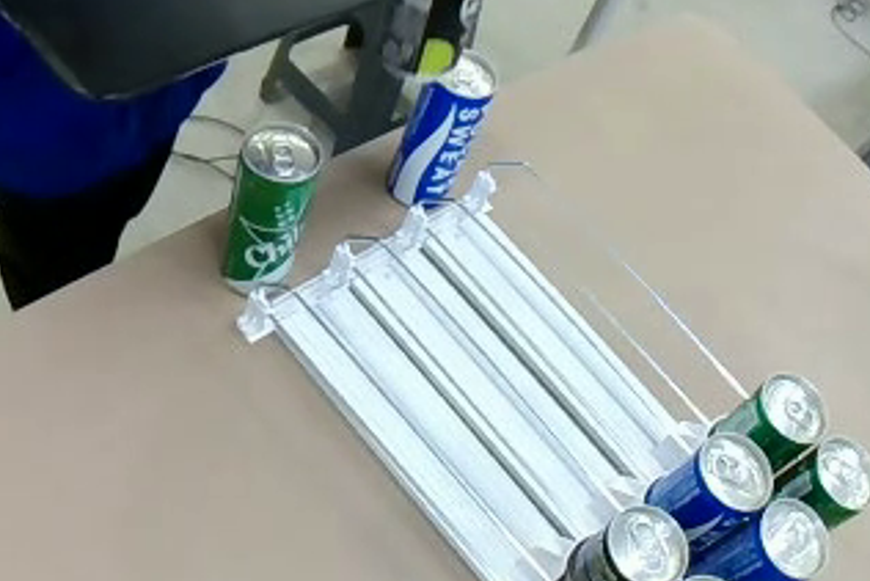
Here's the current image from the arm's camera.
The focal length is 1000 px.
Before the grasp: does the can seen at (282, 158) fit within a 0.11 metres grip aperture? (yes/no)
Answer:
Yes.
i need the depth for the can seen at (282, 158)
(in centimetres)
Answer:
60.8 centimetres.
